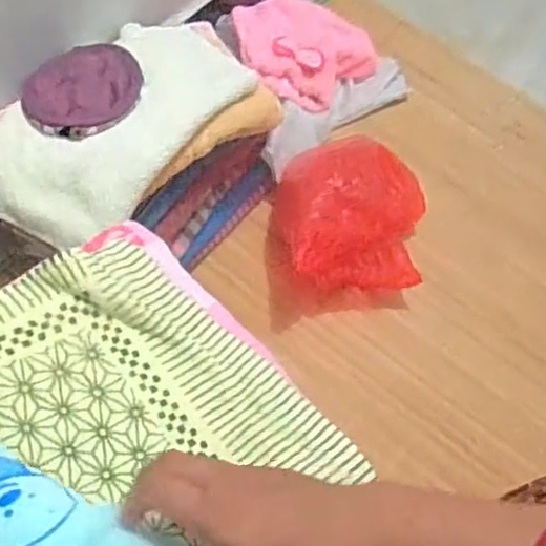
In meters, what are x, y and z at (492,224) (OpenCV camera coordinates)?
(0.297, -0.062, 0.958)

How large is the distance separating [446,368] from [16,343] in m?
0.58

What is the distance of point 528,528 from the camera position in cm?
32.0

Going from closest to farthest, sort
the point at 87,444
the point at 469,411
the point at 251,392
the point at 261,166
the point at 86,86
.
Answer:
the point at 87,444 < the point at 251,392 < the point at 86,86 < the point at 469,411 < the point at 261,166

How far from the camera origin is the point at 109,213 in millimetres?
717

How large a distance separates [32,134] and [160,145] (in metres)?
0.14

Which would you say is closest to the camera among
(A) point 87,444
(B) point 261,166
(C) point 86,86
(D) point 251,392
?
(A) point 87,444

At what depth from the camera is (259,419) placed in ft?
1.61

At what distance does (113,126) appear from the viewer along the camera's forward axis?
741 mm

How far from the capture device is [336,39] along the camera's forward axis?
1100mm

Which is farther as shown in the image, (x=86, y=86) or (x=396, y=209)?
(x=396, y=209)

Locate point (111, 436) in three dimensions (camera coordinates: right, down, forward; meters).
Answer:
(-0.115, 0.117, 0.459)

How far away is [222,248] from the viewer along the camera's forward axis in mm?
929

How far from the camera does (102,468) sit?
1.471ft

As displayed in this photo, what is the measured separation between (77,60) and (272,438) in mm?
531

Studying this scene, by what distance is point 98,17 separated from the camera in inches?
36.06

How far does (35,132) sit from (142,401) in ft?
1.28

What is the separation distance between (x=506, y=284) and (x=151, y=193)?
0.50m

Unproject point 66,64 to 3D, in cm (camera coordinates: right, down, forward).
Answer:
(-24.0, -23.8, 79.0)

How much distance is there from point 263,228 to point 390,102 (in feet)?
1.15

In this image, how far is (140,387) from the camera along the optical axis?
0.48 m

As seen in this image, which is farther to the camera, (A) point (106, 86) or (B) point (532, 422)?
(B) point (532, 422)
